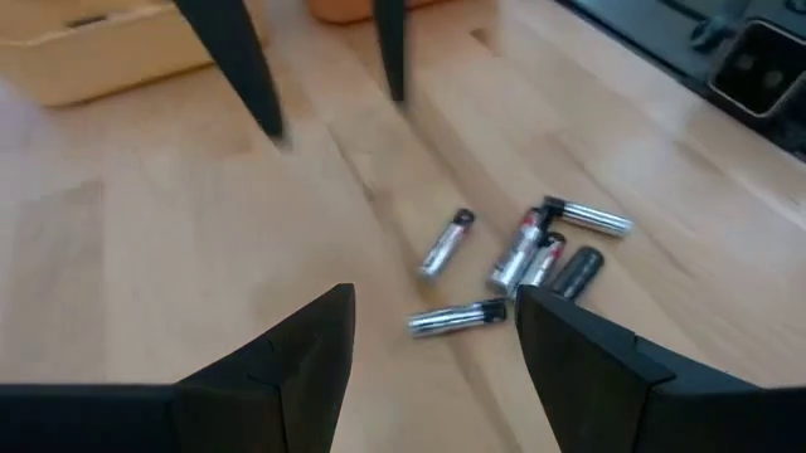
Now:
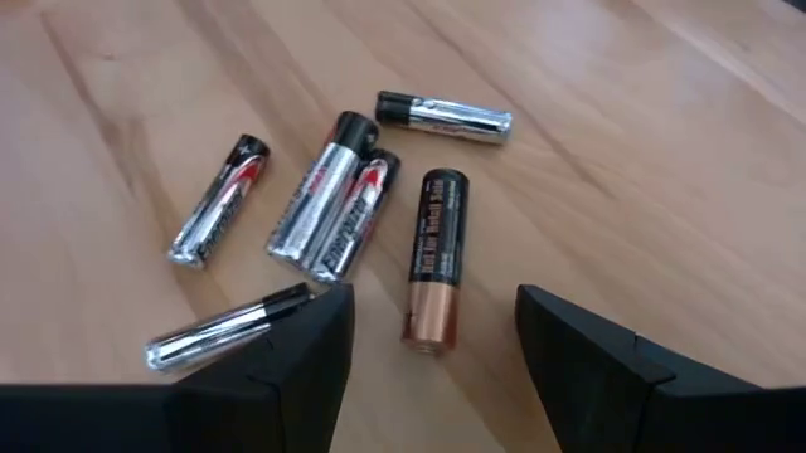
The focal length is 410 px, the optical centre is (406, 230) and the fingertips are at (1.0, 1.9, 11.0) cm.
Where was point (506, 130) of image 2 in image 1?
[628, 230]
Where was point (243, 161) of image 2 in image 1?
[463, 223]
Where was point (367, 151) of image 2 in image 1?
[546, 230]
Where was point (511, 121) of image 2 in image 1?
[632, 226]
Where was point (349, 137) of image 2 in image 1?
[537, 221]
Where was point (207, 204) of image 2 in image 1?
[441, 244]
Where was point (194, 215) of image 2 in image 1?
[434, 248]
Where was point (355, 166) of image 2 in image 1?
[540, 238]
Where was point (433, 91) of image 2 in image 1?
[576, 200]
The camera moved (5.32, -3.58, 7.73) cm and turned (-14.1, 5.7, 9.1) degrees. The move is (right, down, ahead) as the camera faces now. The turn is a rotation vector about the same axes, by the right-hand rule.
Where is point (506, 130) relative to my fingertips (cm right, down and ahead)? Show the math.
Match in image 1: (628, 230)
Lens distortion: small
With the camera's turn undone = (628, 230) rotated by (14.1, -5.7, -9.1) degrees = (575, 98)
Disparity in x = 575 - 506 = 69 px
Pixels from centre = 575 - 406 = 169 px
Depth = (focal length · move right - pixels from centre · move ahead) / disparity = (410 · 5.32 - 169 · 7.73) / 69 = (2181.2 - 1306.37) / 69 = 874.83 / 69 = 12.7 cm
Right of the camera = (x - centre x) · depth / focal length = (506 - 406) · 12.7 / 410 = 3.1 cm
Down from the camera = (y - centre y) · depth / focal length = (130 - 230) · 12.7 / 410 = -3.1 cm
Offset = (right, down, depth) - fingertips = (3.1, -3.1, 12.7) - (1.0, 1.9, 11.0) = (2.1, -5.0, 1.7) cm
Between the fingers? no
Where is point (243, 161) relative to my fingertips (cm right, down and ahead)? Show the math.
Match in image 1: (463, 223)
Lens distortion: small
With the camera's turn undone = (463, 223) rotated by (14.1, -5.7, -9.1) degrees = (413, 114)
Disparity in x = 413 - 243 = 170 px
Pixels from centre = 413 - 406 = 7 px
Depth = (focal length · move right - pixels from centre · move ahead) / disparity = (410 · 5.32 - 7 · 7.73) / 170 = (2181.2 - 54.11) / 170 = 2127.09 / 170 = 12.5 cm
Right of the camera = (x - centre x) · depth / focal length = (243 - 406) · 12.5 / 410 = -5.0 cm
Down from the camera = (y - centre y) · depth / focal length = (161 - 230) · 12.5 / 410 = -2.1 cm
Offset = (right, down, depth) - fingertips = (-5.0, -2.1, 12.5) - (1.0, 1.9, 11.0) = (-6.0, -4.0, 1.5) cm
Between the fingers? no
